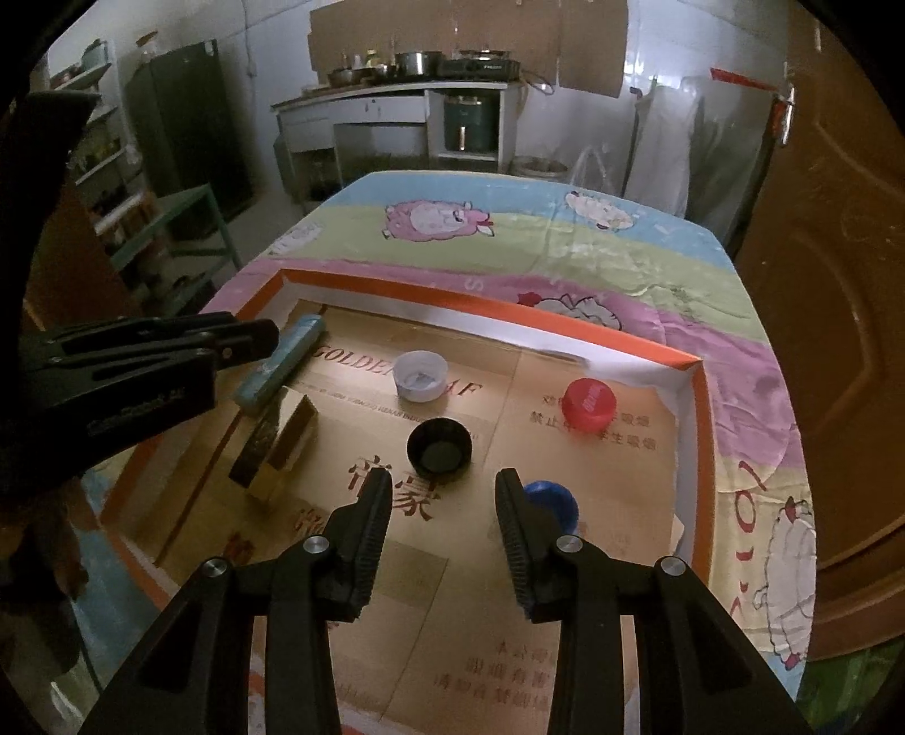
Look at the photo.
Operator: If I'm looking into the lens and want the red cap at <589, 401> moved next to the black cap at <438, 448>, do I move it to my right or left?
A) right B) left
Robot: A
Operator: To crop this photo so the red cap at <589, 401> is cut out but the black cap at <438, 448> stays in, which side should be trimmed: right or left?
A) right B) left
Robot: A
